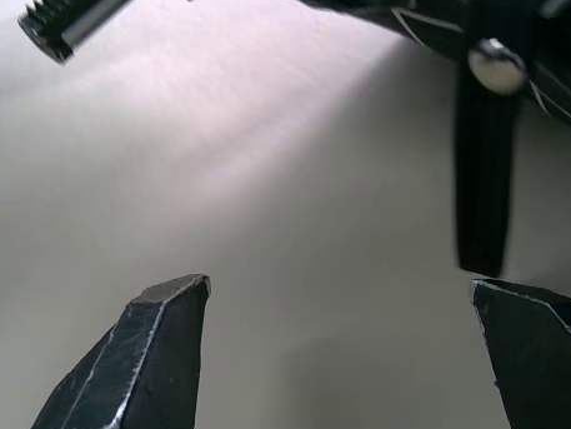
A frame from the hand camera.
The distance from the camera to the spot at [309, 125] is 163 millimeters.
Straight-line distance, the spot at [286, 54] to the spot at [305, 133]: 40 millimeters.
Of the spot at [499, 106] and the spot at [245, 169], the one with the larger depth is the spot at [245, 169].
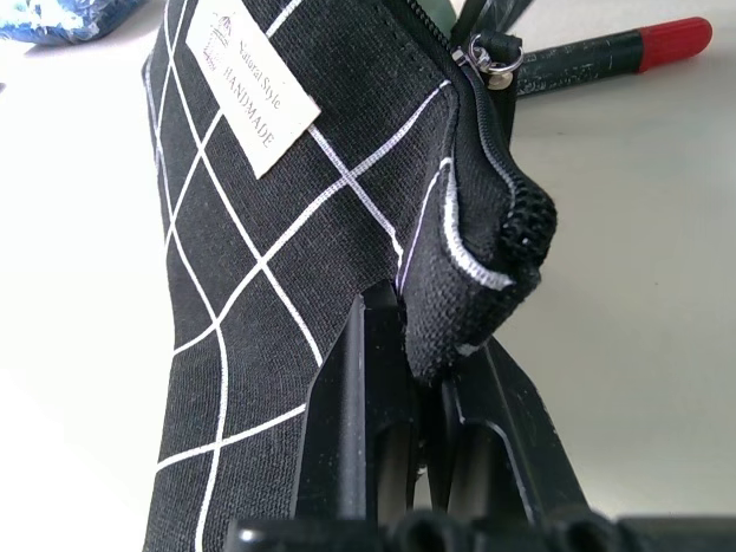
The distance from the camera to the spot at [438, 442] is 64 millimeters.
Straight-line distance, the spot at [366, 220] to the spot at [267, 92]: 49 millimeters.
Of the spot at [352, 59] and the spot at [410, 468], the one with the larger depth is the spot at [352, 59].
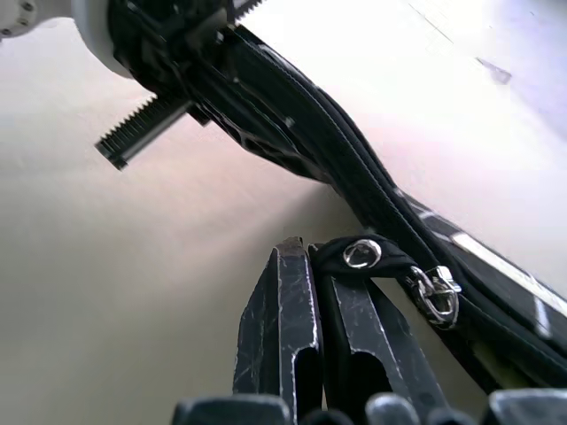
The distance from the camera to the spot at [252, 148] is 122 millimeters.
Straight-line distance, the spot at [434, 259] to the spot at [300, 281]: 30 millimeters.
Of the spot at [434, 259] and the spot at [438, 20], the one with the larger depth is the spot at [438, 20].
